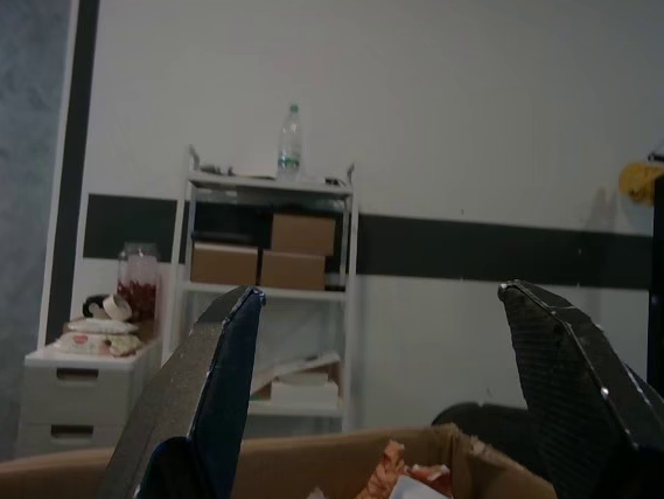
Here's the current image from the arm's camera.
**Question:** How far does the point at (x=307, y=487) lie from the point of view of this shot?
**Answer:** 46.7 centimetres from the camera.

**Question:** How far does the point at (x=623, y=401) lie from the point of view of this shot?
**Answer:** 7.0 centimetres from the camera.

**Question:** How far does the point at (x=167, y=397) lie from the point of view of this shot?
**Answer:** 7.4 centimetres from the camera.

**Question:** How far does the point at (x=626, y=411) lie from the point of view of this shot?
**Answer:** 6.9 centimetres from the camera.

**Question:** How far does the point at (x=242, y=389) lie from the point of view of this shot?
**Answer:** 8.8 centimetres from the camera.

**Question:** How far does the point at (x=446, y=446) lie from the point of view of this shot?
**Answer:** 53.9 centimetres from the camera.

